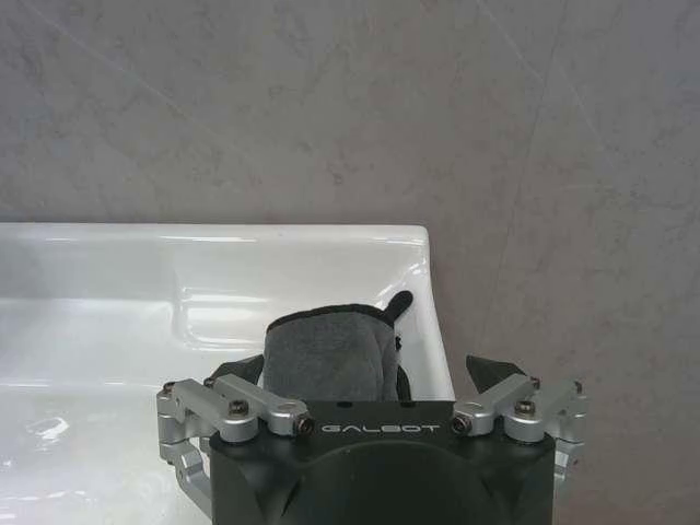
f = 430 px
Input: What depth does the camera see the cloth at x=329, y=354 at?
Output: 275 millimetres
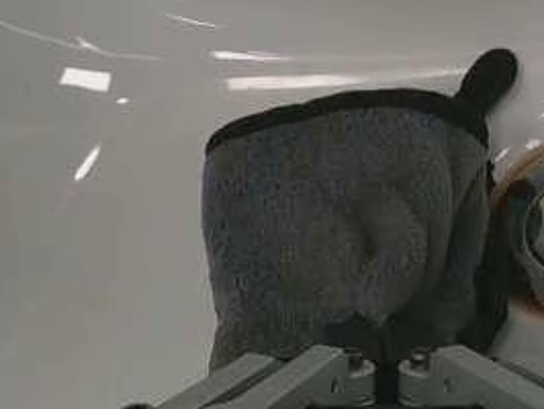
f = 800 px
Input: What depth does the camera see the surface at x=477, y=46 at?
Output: 274 millimetres
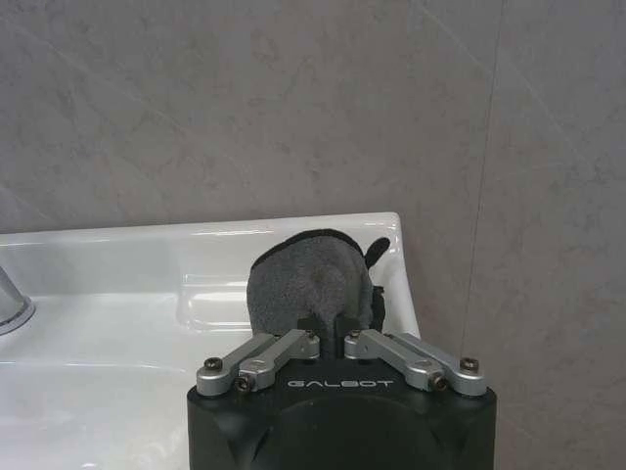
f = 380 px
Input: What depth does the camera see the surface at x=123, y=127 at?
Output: 353 millimetres
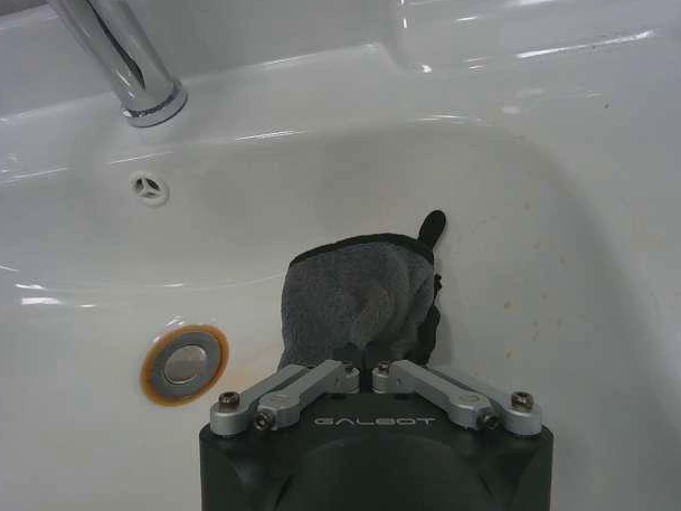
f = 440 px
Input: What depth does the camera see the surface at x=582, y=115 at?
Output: 230 millimetres
